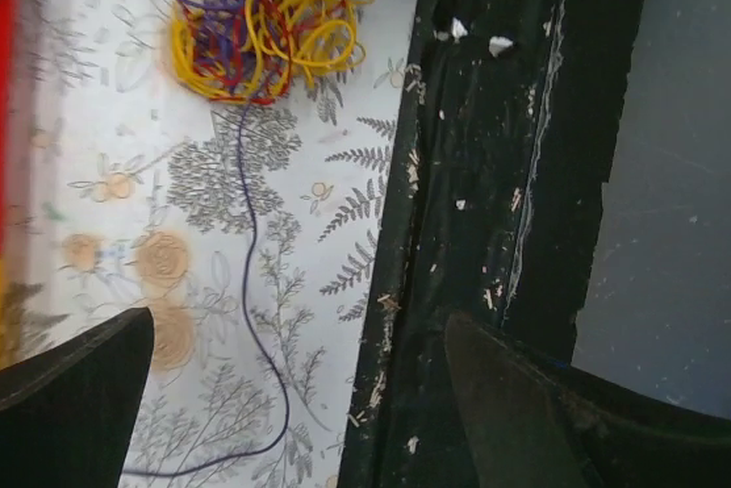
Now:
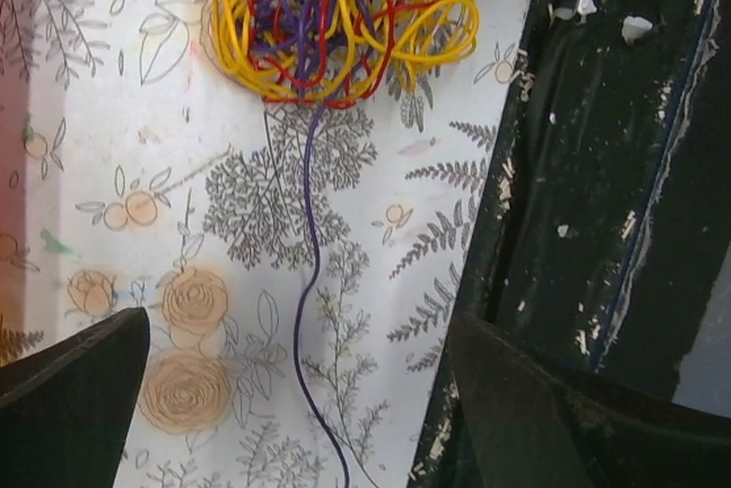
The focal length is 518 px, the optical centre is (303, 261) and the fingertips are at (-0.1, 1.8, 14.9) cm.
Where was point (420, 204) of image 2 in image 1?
[338, 182]
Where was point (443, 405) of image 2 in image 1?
[377, 359]
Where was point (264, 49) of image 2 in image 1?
[204, 61]
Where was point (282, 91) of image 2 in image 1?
[220, 93]
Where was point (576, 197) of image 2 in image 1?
[469, 177]
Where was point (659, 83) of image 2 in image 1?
[525, 87]
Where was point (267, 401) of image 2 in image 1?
[223, 345]
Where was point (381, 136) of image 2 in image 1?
[304, 128]
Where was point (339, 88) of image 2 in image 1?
[261, 89]
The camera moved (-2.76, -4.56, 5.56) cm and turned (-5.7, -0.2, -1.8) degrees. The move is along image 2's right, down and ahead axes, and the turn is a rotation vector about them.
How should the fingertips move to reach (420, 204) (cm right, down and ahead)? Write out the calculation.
In image 1: (338, 182)
Lens distortion: small
Without the rotation = (338, 182) rotated by (5.7, 0.2, 1.8) degrees = (344, 129)
Disparity in x = 344 - 420 = -76 px
Pixels from centre = 344 - 303 = 41 px
Depth = (focal length × move right - pixels from centre × move ahead) / disparity = (518 × (-2.76) - 41 × 5.56) / (-76) = (-1429.68 - 227.96) / (-76) = -1657.64 / (-76) = 21.8 cm
Right of the camera = (x - centre x) × depth / focal length = (420 - 303) × 21.8 / 518 = 4.9 cm
Down from the camera = (y - centre y) × depth / focal length = (204 - 261) × 21.8 / 518 = -2.4 cm
Offset = (right, down, depth) - fingertips = (4.9, -2.4, 21.8) - (-0.1, 1.8, 14.9) = (5.0, -4.2, 6.9) cm
If I closed now, would that point be between the fingertips? no
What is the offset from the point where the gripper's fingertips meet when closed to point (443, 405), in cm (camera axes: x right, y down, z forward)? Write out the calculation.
In image 1: (377, 359)
Lens distortion: small
Without the rotation = (377, 359) rotated by (5.7, 0.2, 1.8) degrees = (376, 309)
Disparity in y = 309 - 405 = -96 px
Pixels from centre = 309 - 261 = 48 px
Depth = (focal length × move down - pixels from centre × move ahead) / disparity = (518 × (-4.56) - 48 × 5.56) / (-96) = (-2362.08 - 266.88) / (-96) = -2628.96 / (-96) = 27.4 cm
Right of the camera = (x - centre x) × depth / focal length = (443 - 303) × 27.4 / 518 = 7.4 cm
Down from the camera = (y - centre y) × depth / focal length = (405 - 261) × 27.4 / 518 = 7.6 cm
Offset = (right, down, depth) - fingertips = (7.4, 7.6, 27.4) - (-0.1, 1.8, 14.9) = (7.5, 5.8, 12.5) cm
If I closed now, would that point be between the fingertips? no
